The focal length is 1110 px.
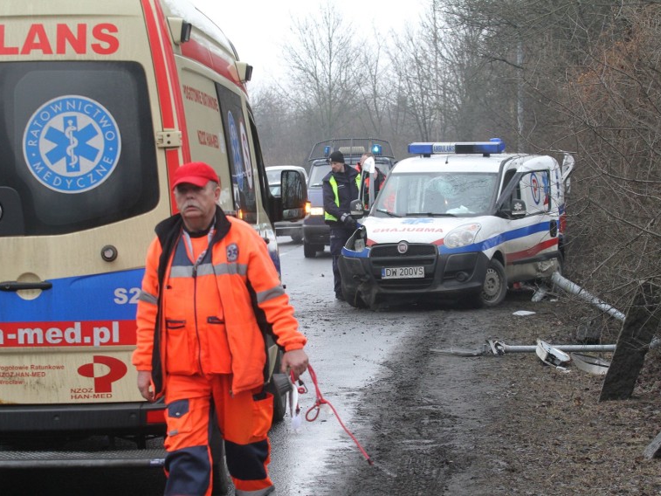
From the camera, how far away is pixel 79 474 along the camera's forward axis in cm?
648

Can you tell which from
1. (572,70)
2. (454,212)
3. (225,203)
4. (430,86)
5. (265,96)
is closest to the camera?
(225,203)

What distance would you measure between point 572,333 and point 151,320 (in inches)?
287

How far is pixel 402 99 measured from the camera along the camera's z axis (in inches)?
2206

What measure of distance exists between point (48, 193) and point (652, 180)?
4.63m

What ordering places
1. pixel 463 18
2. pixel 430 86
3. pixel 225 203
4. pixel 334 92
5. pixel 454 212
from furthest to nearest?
pixel 334 92 → pixel 430 86 → pixel 463 18 → pixel 454 212 → pixel 225 203

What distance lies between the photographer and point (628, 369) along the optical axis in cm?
779

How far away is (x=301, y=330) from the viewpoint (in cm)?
1243

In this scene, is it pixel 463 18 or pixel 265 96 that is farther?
pixel 265 96

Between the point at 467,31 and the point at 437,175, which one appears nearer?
the point at 437,175

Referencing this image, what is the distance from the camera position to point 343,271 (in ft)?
46.1

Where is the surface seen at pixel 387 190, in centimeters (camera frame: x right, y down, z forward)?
(78, -78, 1514)

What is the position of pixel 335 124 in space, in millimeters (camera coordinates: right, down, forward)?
(288, -6790, 60750)

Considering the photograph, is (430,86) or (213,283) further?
(430,86)

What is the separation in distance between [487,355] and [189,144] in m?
5.72

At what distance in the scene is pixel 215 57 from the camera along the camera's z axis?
648 cm

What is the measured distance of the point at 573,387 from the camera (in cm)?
868

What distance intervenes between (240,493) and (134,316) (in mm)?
1002

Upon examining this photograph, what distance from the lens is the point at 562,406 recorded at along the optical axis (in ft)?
26.0

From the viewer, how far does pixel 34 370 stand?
17.3 feet

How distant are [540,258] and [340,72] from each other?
45.8 m

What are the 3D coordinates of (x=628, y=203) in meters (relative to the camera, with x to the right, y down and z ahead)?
(2.34, -0.35, 8.66)

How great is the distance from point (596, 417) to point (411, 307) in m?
7.07
